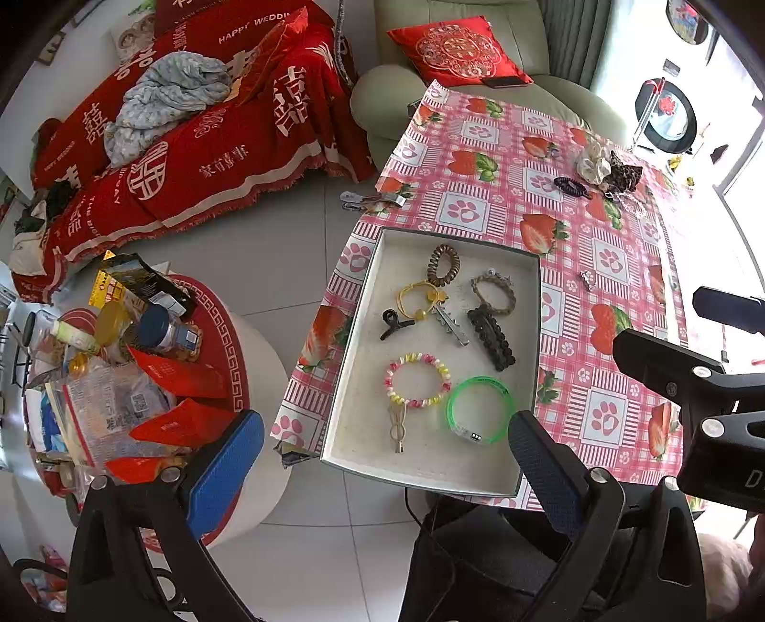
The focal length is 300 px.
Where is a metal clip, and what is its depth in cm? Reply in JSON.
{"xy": [444, 318], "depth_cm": 34.1}
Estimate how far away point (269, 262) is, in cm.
103.8
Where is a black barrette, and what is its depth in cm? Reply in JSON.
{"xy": [490, 333], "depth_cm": 33.1}
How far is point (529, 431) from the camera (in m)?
0.09
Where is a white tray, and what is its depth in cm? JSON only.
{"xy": [439, 460], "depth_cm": 29.4}
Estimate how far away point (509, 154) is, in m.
0.45
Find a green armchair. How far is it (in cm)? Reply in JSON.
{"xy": [391, 85], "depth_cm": 67.0}
